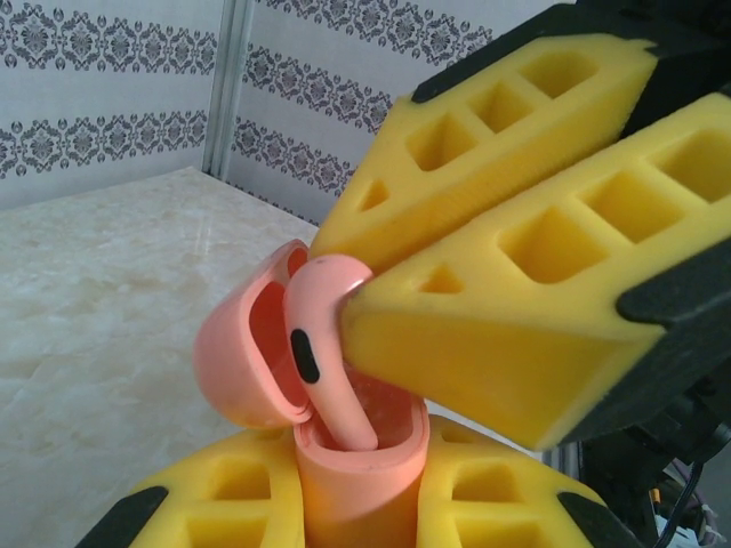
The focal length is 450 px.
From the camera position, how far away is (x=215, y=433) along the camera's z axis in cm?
38.3

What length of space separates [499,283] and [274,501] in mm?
41

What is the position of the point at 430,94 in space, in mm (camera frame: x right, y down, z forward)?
(14, -34, 84)

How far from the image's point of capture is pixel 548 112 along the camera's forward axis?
7.3 centimetres

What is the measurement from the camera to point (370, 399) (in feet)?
0.25

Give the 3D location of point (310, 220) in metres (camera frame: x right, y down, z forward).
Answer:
(-0.094, -0.112, 0.886)

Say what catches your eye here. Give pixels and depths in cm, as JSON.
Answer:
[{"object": "pink earbud", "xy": [322, 331], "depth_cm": 6.4}, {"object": "open case", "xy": [366, 492], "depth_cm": 6.4}]

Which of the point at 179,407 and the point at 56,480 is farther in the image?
the point at 179,407

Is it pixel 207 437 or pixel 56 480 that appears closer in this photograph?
pixel 56 480

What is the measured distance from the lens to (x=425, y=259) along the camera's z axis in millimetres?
62

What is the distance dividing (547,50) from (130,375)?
428mm

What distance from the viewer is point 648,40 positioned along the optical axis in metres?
0.08

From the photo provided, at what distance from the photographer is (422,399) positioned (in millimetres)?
77

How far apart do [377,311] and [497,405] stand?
0.02 meters

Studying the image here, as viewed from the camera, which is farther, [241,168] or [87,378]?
[241,168]

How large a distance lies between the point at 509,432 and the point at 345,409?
1.00 inches

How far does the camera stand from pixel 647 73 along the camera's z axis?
7.3 centimetres

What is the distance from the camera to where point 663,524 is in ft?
1.46
